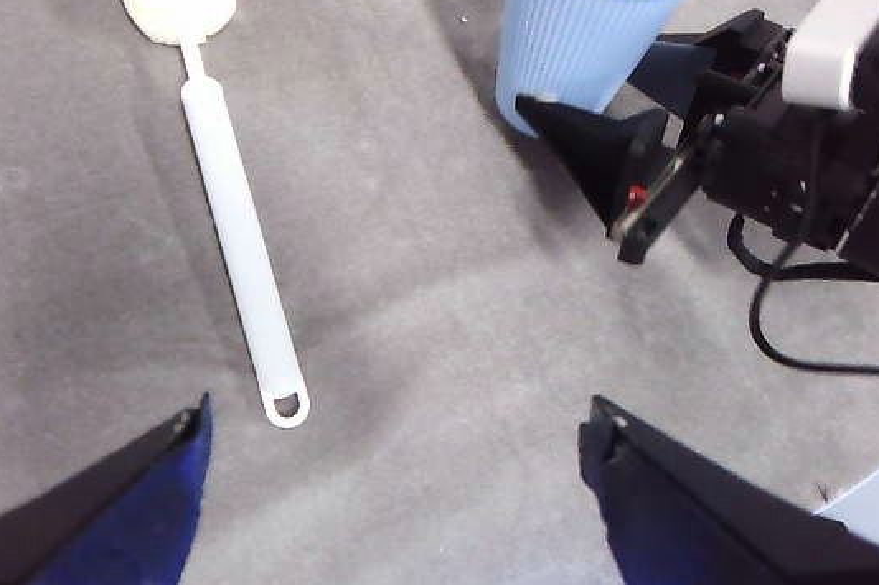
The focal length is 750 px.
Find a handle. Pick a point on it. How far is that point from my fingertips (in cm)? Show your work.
Where the fingertips would meet: at (399, 424), depth ~ 13.3 cm
Handle: at (264, 325), depth ~ 32.2 cm
Ahead = object depth - fingertip depth = 32.2 - 13.3 = 18.9 cm
Right of the fingertips ~ -5.8 cm
Down from the fingertips ~ -0.4 cm
Straight-line distance = sqrt(ahead**2 + right**2 + down**2) = sqrt(18.9**2 + (-5.8)**2 + (-0.4)**2) = 19.8 cm
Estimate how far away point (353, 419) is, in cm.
33.2
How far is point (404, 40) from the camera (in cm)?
42.6
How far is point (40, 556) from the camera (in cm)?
7.1
